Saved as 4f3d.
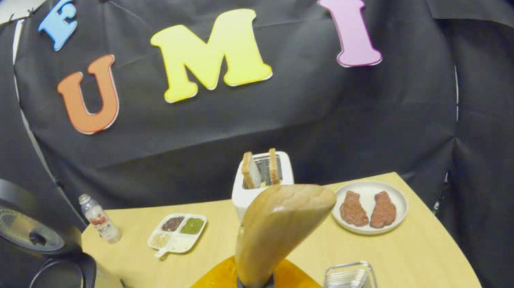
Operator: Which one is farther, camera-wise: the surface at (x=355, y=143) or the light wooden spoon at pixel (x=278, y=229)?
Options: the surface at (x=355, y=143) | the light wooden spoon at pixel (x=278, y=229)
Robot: the surface at (x=355, y=143)
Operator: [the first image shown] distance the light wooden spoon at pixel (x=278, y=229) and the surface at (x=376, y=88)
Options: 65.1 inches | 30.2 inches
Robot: 30.2 inches
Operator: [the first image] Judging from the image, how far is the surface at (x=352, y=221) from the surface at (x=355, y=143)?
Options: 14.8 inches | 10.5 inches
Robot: 14.8 inches
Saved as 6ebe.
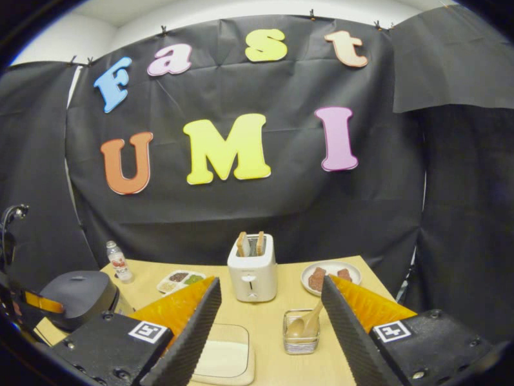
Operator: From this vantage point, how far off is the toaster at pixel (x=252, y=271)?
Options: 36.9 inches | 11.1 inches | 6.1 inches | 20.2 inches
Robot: 20.2 inches
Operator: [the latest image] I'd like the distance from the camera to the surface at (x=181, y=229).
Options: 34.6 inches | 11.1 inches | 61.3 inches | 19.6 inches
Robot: 34.6 inches
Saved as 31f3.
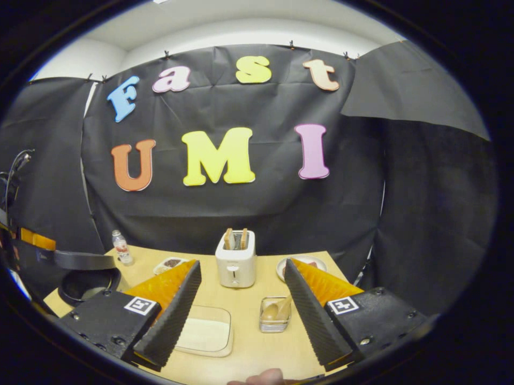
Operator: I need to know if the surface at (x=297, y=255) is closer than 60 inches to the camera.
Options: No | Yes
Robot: Yes
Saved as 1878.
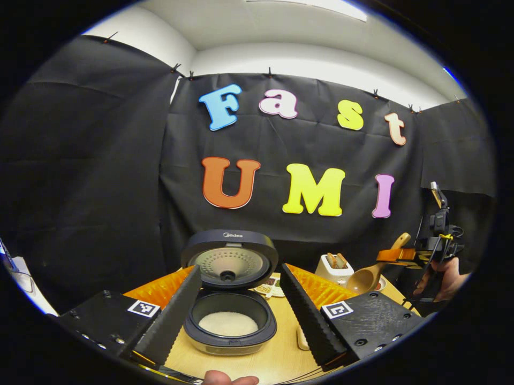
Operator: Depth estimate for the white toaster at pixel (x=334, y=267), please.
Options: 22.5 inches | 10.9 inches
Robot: 22.5 inches
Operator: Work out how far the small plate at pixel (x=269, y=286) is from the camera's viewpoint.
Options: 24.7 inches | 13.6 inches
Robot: 24.7 inches
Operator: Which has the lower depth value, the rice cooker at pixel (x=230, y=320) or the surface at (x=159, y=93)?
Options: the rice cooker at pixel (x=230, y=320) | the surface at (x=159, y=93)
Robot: the rice cooker at pixel (x=230, y=320)
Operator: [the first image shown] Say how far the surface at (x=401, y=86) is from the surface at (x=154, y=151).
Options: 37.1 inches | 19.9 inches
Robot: 37.1 inches
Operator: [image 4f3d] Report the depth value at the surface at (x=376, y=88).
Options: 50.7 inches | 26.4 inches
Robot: 26.4 inches
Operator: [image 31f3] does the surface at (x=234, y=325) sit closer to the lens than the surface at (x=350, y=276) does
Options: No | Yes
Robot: Yes
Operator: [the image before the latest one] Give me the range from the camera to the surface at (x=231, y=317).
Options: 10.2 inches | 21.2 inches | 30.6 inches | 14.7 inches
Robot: 14.7 inches
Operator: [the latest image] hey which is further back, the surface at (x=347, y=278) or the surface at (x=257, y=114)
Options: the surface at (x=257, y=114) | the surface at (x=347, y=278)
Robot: the surface at (x=257, y=114)
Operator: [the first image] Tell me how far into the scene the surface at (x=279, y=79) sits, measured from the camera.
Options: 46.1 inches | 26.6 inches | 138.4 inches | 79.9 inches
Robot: 26.6 inches
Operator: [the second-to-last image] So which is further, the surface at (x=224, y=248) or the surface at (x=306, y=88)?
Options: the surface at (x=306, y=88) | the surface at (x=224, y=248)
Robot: the surface at (x=306, y=88)
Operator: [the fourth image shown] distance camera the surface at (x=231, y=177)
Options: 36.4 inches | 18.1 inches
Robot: 36.4 inches
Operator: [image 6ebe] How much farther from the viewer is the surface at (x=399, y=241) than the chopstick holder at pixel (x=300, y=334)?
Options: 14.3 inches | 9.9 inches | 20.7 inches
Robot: 20.7 inches
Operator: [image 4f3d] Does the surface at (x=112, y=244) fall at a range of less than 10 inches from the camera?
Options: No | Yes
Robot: No
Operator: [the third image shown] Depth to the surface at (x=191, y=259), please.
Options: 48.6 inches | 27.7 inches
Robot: 27.7 inches
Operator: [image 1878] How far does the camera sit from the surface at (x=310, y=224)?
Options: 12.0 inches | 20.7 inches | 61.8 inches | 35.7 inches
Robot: 35.7 inches
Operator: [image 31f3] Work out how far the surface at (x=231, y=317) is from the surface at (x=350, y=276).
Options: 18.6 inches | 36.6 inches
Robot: 36.6 inches
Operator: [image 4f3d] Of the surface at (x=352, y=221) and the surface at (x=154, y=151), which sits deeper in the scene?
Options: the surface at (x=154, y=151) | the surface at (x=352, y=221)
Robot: the surface at (x=154, y=151)
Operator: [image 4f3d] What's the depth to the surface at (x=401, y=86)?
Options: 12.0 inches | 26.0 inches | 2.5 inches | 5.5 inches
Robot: 26.0 inches
